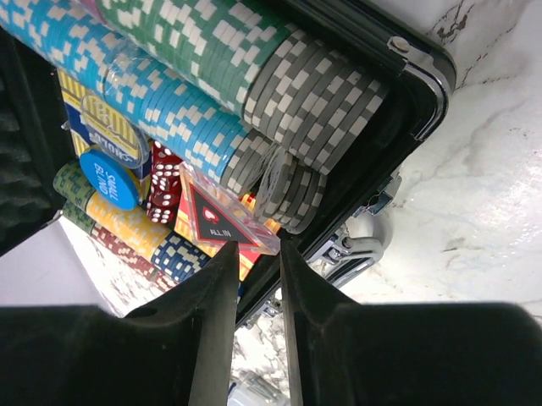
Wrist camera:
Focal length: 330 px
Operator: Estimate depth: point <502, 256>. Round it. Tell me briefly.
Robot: Depth: 16 centimetres.
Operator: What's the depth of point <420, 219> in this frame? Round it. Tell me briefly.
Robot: Approximately 17 centimetres.
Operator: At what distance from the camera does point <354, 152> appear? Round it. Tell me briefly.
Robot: Depth: 12 centimetres.
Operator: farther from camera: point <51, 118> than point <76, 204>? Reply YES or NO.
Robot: NO.
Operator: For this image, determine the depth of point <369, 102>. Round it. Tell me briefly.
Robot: Somewhere near 10 centimetres.
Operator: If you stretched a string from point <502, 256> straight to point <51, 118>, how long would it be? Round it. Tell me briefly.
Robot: Roughly 29 centimetres in a straight line.
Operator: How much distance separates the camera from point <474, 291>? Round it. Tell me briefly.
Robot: Depth: 18 centimetres.
